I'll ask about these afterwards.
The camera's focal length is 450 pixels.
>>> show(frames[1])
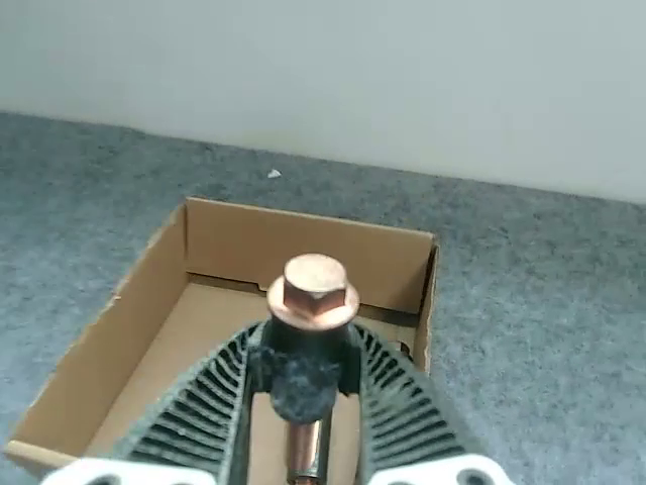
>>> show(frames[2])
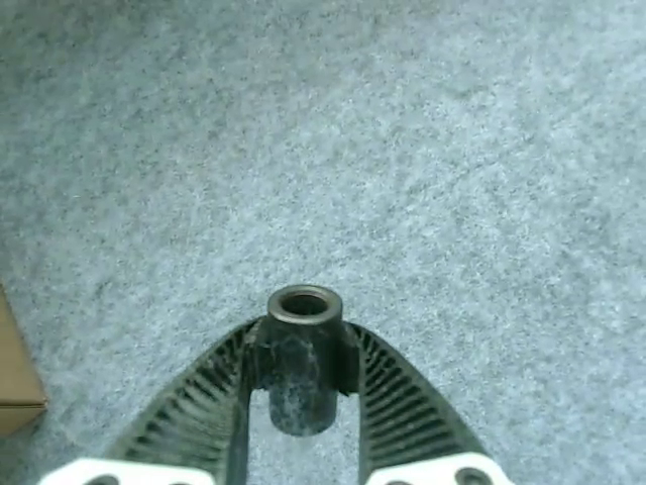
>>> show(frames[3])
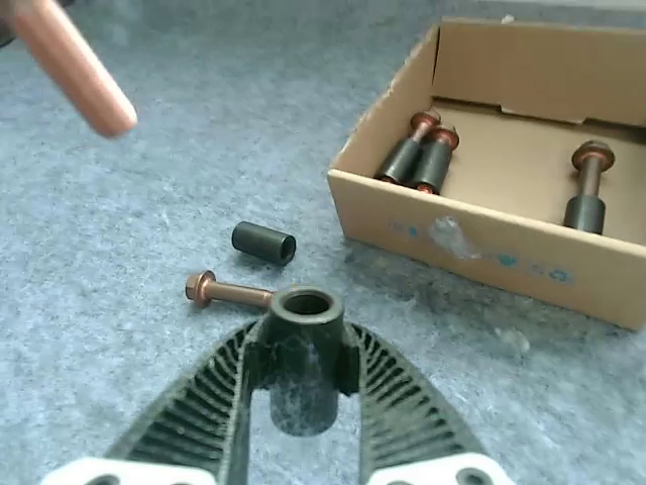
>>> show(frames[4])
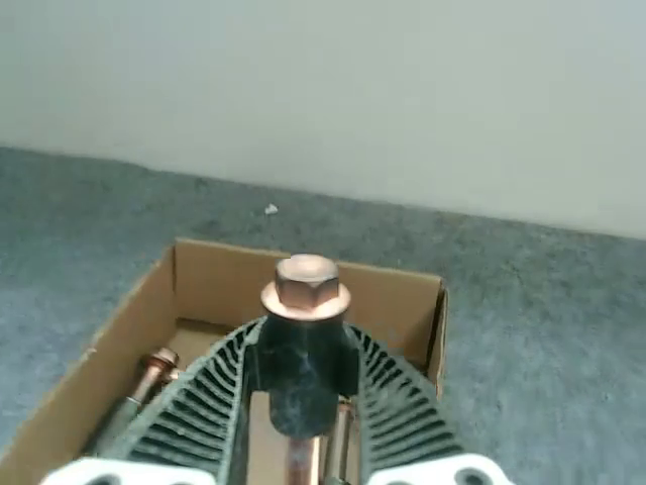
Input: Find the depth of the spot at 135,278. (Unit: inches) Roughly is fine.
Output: about 12 inches
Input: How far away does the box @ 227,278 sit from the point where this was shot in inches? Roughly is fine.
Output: about 10 inches
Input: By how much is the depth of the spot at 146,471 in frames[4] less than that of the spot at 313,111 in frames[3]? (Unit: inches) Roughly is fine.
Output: 11 inches
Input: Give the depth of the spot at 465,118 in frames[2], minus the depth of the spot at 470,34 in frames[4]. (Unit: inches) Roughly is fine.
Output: -2 inches
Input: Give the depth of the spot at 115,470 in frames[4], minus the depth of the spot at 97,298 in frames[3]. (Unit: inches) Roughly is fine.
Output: -8 inches
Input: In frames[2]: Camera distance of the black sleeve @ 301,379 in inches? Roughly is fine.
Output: about 4 inches
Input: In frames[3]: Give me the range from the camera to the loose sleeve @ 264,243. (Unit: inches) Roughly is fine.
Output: about 10 inches
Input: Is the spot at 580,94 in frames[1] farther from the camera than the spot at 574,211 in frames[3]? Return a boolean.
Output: true
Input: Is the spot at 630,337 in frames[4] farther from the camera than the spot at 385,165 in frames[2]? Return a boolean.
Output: true
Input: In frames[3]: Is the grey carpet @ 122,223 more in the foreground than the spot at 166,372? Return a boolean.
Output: false
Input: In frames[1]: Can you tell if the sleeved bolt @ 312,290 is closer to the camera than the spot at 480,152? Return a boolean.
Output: true
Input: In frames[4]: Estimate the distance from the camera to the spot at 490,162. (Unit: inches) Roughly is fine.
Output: about 13 inches
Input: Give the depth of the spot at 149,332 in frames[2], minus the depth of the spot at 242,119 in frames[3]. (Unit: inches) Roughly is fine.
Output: -6 inches
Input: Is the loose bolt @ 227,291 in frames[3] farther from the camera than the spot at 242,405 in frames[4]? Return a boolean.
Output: true
